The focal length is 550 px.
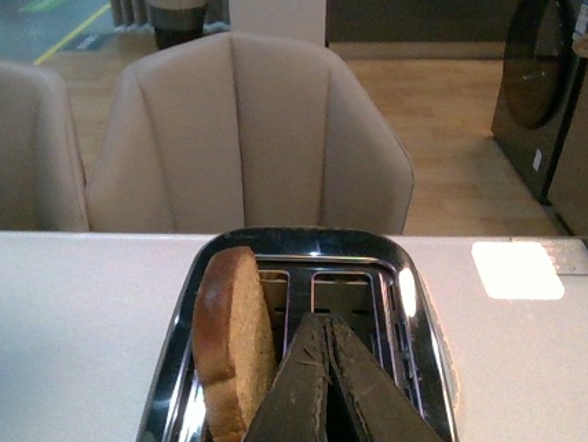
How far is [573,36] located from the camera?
1886mm

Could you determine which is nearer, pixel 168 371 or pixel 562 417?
pixel 168 371

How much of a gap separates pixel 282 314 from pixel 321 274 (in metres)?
0.038

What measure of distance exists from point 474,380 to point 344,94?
1.630ft

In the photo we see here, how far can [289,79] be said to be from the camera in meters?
0.866

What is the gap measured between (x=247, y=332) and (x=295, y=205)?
64.9cm

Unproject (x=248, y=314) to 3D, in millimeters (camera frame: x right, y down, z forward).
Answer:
(-25, 51, 300)

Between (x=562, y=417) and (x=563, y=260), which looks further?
(x=563, y=260)

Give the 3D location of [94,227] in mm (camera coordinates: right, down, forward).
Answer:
(-282, 10, 763)

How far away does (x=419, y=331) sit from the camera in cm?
31.8

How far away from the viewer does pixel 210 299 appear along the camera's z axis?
0.889 ft

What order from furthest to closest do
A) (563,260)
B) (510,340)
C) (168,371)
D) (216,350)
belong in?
(563,260), (510,340), (168,371), (216,350)

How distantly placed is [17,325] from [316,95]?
54.2cm

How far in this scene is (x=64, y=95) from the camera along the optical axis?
0.793 meters

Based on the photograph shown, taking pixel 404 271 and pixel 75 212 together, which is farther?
pixel 75 212

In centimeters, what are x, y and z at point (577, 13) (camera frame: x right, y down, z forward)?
(95.9, -70.4, 185.5)

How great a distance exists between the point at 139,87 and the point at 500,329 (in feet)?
1.933

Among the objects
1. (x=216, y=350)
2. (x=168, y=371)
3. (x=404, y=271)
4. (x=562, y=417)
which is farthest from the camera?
(x=562, y=417)

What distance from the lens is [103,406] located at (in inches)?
19.61

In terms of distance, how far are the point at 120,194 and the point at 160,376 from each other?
0.541 metres

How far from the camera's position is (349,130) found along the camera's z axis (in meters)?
0.869

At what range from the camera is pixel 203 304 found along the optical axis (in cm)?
26.9

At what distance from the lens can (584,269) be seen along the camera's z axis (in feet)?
2.174
